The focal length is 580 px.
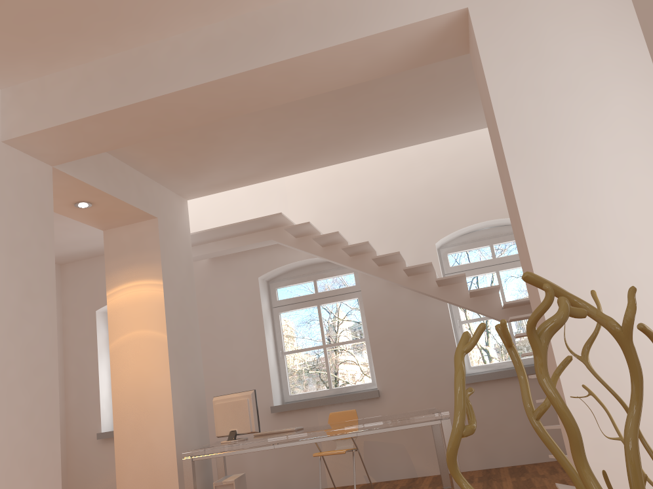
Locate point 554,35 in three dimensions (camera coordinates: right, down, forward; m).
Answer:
(1.22, -1.13, 3.13)

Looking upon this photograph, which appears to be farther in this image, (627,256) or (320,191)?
(320,191)

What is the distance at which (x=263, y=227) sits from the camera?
677 centimetres

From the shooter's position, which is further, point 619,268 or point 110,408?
point 110,408

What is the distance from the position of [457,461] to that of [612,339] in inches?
91.7

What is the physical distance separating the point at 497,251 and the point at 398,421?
4.79 metres

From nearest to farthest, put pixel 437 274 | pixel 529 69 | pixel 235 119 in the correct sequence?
pixel 529 69
pixel 235 119
pixel 437 274

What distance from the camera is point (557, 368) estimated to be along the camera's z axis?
79 cm

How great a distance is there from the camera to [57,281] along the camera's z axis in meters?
8.19

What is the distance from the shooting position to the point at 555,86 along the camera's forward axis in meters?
3.06

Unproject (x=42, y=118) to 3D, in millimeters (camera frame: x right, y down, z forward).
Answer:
(-1910, -846, 3897)

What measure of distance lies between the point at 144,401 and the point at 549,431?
13.9 ft

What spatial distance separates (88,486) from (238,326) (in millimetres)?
2844

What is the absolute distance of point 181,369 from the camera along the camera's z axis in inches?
225

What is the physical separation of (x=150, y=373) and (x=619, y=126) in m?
4.46

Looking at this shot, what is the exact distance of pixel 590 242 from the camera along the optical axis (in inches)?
112

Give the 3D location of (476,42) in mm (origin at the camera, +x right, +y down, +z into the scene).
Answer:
(835, -1125, 3229)

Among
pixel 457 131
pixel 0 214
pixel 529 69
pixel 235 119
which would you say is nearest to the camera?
pixel 529 69

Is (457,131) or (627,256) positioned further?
(457,131)

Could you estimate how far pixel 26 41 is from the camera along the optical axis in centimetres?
360

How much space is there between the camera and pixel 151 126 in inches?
160

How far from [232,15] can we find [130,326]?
3299 millimetres

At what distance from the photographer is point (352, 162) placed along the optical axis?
7.53m
